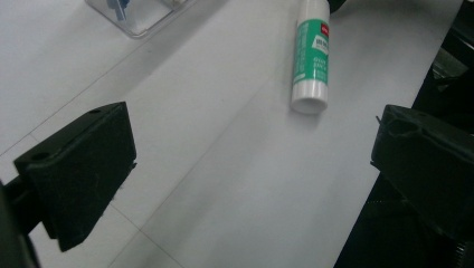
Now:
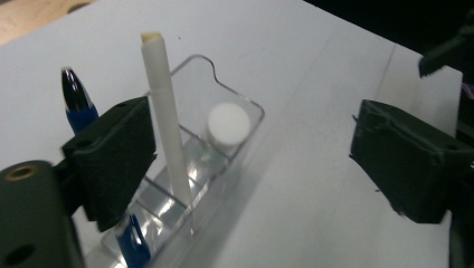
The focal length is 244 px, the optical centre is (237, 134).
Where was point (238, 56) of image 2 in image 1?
out of view
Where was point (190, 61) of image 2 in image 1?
out of view
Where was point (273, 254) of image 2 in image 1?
[253, 36]
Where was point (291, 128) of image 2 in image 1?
out of view
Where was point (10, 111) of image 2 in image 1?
out of view
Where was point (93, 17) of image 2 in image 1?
out of view
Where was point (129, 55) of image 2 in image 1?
out of view
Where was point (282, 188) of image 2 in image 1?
out of view
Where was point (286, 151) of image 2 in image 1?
out of view
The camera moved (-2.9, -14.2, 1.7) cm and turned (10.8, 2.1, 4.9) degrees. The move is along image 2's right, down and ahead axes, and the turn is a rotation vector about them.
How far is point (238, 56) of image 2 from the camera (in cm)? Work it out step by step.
Same point in image 1: out of view, so can't triangulate
Depth: about 31.8 cm
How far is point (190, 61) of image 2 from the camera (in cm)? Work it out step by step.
Same point in image 1: out of view, so can't triangulate
Depth: about 16.0 cm
